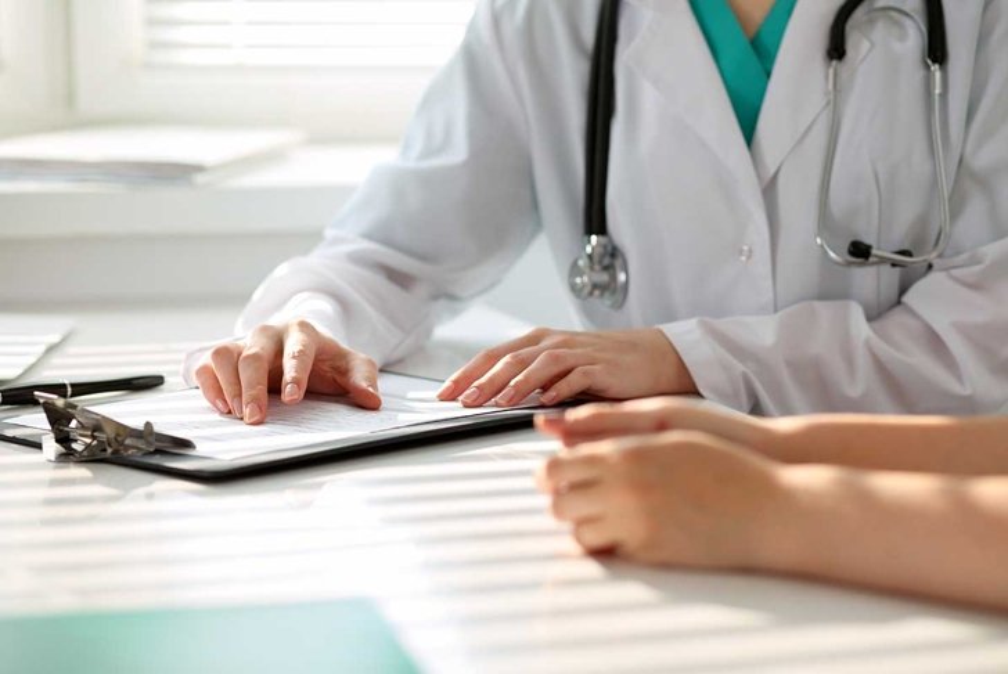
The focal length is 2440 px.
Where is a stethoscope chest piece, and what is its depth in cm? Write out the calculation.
Pixel: (600, 273)
Edges: (591, 235), (609, 307)
Size in pixels = sqrt((609 - 591)^2 + (307 - 235)^2) = 74 px
Physical size: about 5.3 cm
Distance = focal length * physical size / size in pixels = 2440 * 5.3 / 74 = 174.8 cm
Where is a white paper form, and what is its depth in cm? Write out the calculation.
Pixel: (283, 418)
Edges: (13, 422), (495, 410)
Size in pixels = sqrt((495 - 13)^2 + (422 - 410)^2) = 482 px
Physical size: about 28.7 cm
Distance = focal length * physical size / size in pixels = 2440 * 28.7 / 482 = 145.3 cm
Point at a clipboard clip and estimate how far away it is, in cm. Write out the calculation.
Pixel: (99, 435)
Edges: (49, 425), (194, 449)
Size in pixels = sqrt((194 - 49)^2 + (449 - 425)^2) = 147 px
Physical size: about 8.3 cm
Distance = focal length * physical size / size in pixels = 2440 * 8.3 / 147 = 137.8 cm
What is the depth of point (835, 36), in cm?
168.1
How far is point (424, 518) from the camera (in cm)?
126.5
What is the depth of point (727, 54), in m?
1.73
